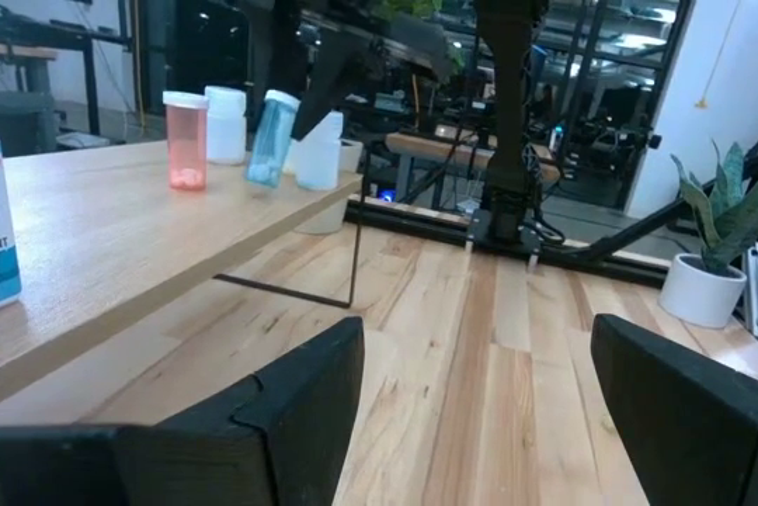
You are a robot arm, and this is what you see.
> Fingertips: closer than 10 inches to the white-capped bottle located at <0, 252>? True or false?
True
